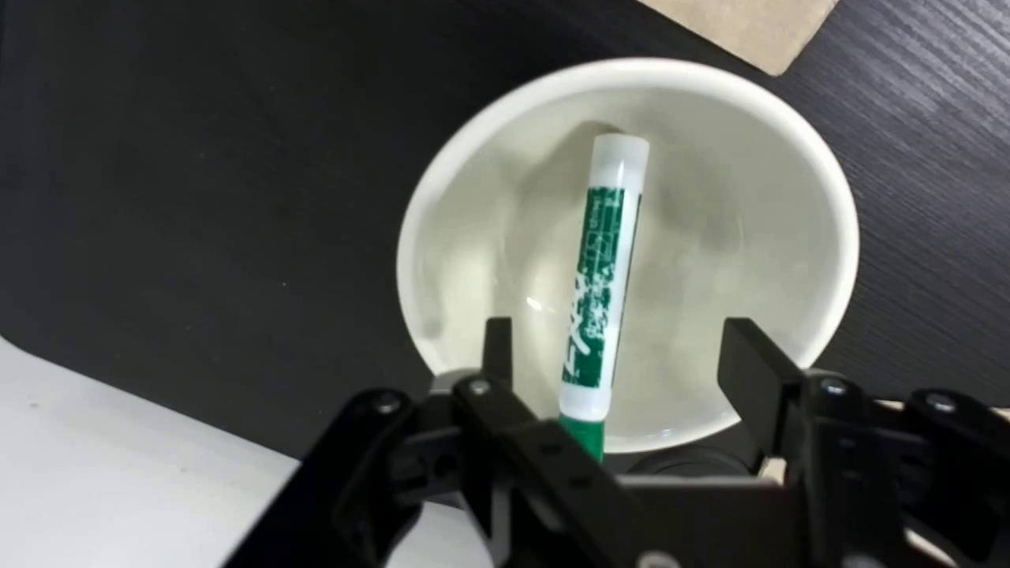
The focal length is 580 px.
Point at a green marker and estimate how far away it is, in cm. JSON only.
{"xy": [597, 292], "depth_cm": 19.0}
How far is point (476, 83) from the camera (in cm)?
19.8
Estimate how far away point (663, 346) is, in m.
0.22
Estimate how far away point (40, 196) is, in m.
0.23
